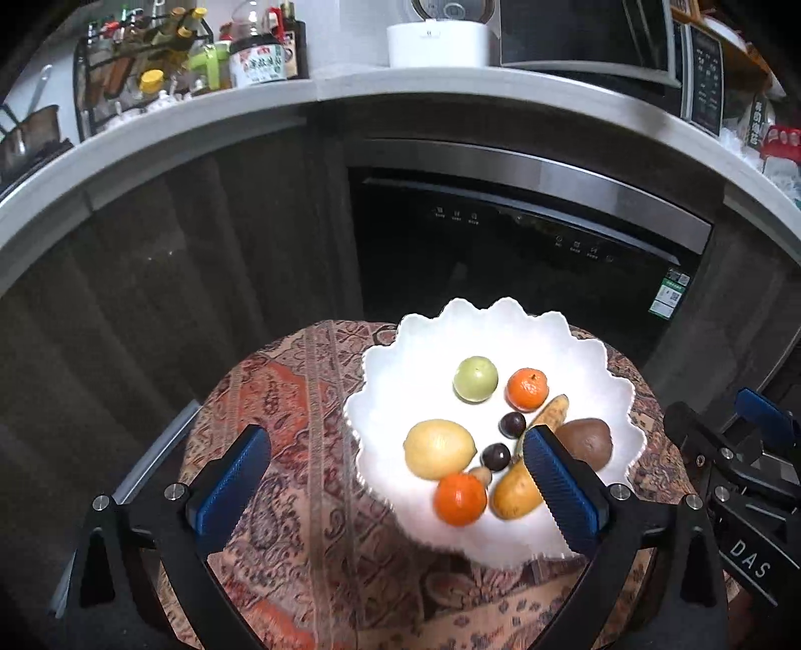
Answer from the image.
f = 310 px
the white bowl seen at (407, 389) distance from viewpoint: 0.315 meters
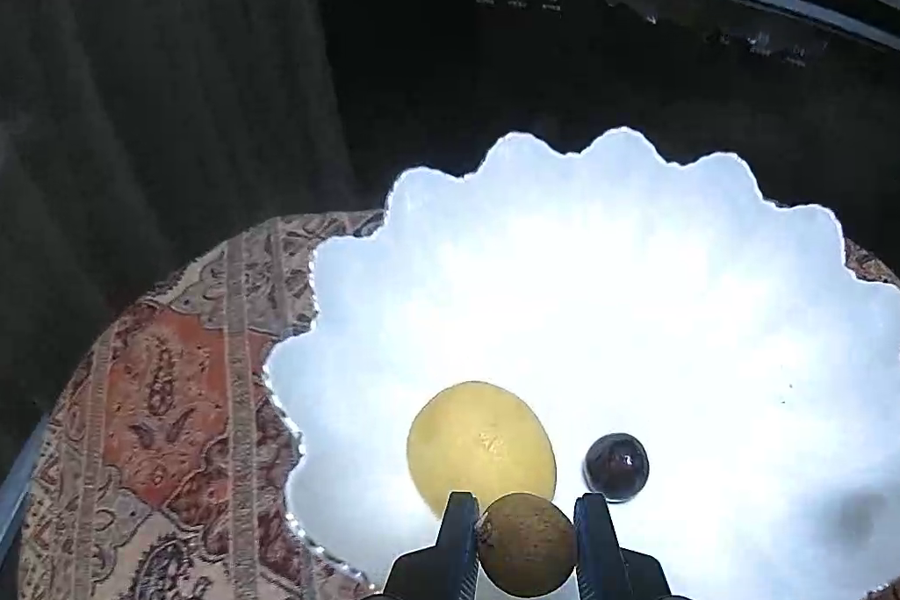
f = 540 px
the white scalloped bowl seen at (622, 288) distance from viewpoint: 0.288 meters
